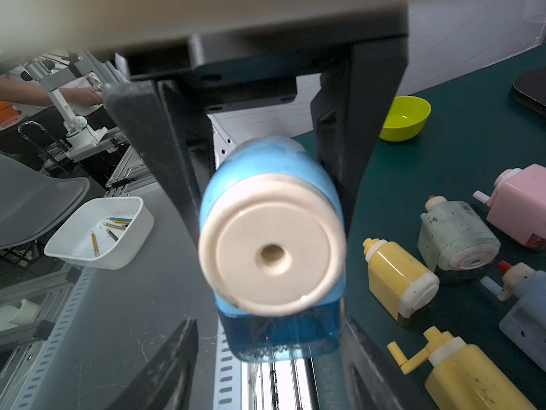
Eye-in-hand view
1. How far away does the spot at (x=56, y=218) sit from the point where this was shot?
32.4 in
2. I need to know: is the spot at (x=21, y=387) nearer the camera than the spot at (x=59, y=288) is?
yes
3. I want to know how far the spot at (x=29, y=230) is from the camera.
31.9 in
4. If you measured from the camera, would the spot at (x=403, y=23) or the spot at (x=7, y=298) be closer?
the spot at (x=403, y=23)
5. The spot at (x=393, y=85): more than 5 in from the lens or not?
no
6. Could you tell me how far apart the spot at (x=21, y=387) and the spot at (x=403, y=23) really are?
26.2 in
